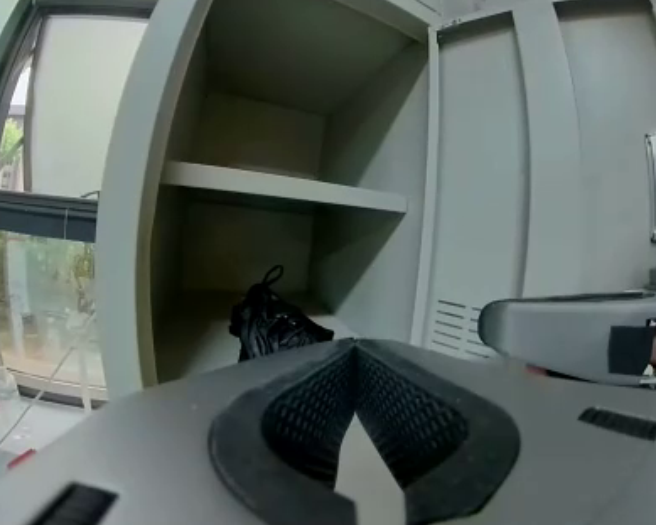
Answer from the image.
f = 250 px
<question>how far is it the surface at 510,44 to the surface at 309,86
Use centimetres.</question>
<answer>Close to 36.7 cm.</answer>
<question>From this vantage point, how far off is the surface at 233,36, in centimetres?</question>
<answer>The depth is 27.4 cm.</answer>
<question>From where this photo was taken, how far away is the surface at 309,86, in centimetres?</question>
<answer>That's 42.2 cm.</answer>
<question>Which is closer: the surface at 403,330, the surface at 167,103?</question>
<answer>The surface at 167,103 is closest.</answer>
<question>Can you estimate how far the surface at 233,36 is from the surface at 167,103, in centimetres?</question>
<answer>Around 24.6 cm.</answer>
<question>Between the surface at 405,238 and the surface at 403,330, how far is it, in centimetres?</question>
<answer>Looks like 11.2 cm.</answer>
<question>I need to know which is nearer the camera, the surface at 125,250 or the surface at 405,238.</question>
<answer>That's the surface at 125,250.</answer>
